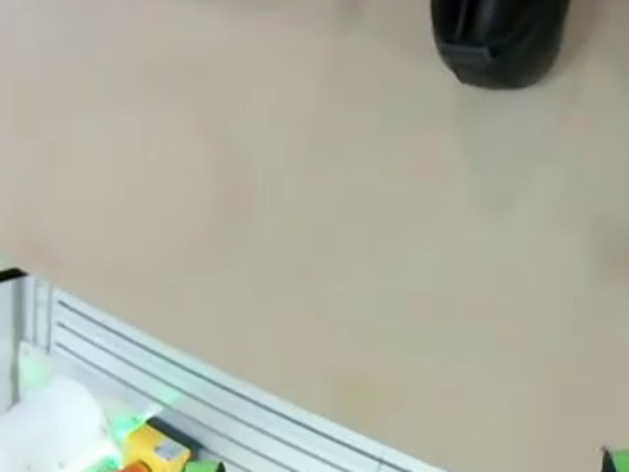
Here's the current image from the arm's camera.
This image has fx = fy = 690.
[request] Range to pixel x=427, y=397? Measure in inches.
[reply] Pixel x=427, y=397 sits about 18.4 inches away.
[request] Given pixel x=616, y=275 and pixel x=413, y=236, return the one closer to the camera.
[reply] Pixel x=616, y=275 is closer to the camera.
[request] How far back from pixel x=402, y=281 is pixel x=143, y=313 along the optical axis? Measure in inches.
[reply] I'd say 4.9 inches.
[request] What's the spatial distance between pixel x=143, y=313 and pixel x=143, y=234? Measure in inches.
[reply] Estimated: 2.8 inches.
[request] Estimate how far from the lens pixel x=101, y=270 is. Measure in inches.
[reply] Around 23.8 inches.
